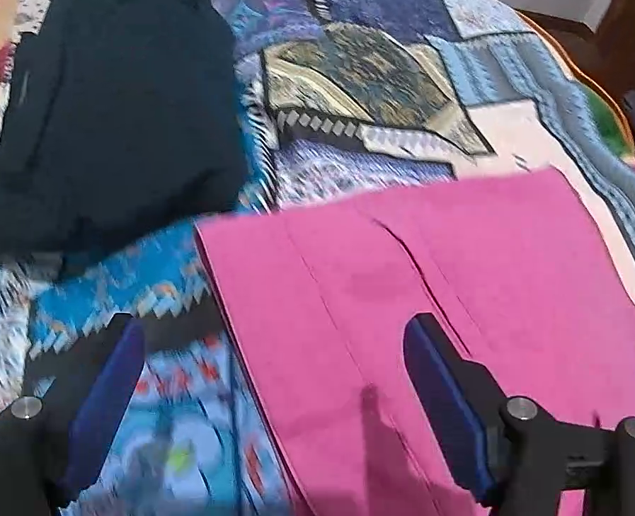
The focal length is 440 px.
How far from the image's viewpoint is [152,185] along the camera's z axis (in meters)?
0.287

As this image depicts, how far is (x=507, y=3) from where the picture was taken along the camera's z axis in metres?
1.642

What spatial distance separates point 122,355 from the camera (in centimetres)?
9.2

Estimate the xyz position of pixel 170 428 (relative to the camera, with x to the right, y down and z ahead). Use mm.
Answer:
(-63, 78, 176)

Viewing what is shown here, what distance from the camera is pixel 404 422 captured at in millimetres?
160

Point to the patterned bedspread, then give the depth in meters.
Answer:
[379,36], 0.434 meters

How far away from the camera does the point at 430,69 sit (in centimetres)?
45.2

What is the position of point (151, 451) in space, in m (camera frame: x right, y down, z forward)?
(-0.070, 0.088, 0.169)

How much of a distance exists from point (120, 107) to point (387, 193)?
0.732ft

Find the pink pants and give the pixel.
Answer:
(442,319)

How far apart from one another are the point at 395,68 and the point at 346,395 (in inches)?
13.60

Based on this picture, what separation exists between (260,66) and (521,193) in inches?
10.16

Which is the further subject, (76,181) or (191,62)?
(191,62)

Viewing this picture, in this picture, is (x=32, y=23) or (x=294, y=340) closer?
(x=294, y=340)

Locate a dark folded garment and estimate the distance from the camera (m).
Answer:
[117, 114], 0.311 m

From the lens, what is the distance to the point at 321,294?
0.200 metres

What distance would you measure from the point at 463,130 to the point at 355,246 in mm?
266

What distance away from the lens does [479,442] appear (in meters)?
0.073

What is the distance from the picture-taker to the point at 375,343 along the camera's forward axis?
18.4 cm

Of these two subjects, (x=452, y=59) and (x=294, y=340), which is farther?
(x=452, y=59)
